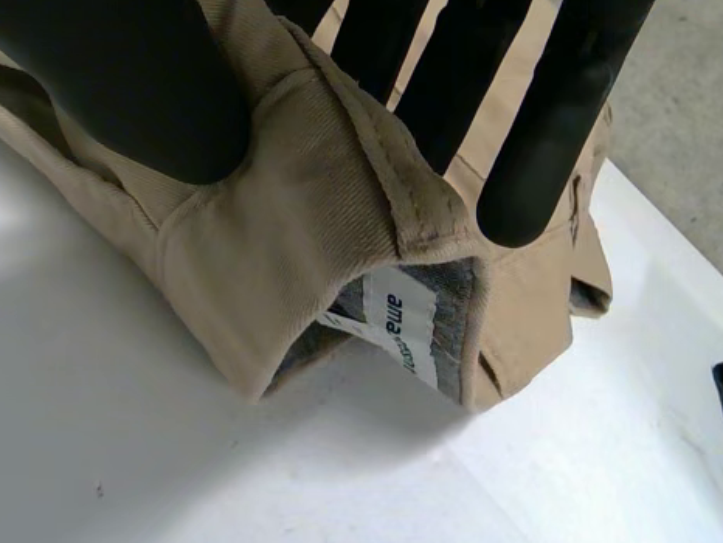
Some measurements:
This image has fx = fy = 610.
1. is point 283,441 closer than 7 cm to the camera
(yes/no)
No.
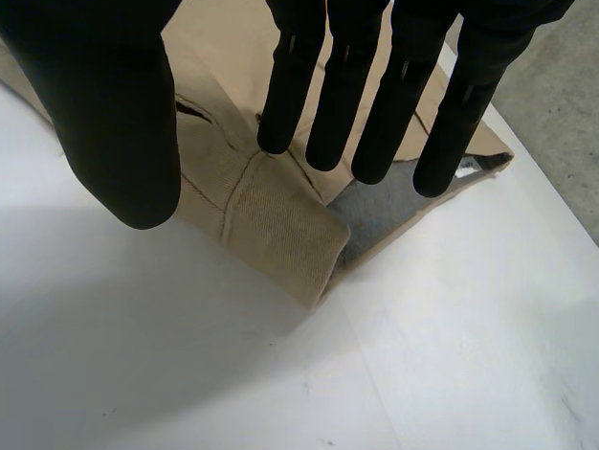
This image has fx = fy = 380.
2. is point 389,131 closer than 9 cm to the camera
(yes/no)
No.
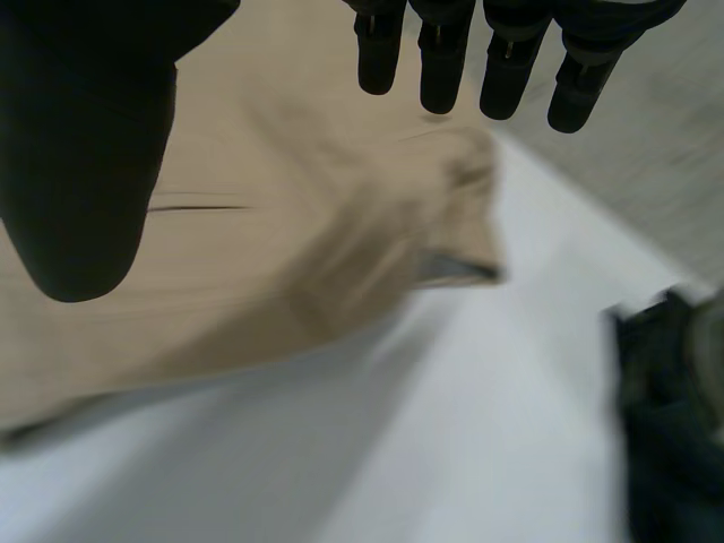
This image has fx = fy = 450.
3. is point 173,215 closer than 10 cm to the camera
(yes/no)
No.
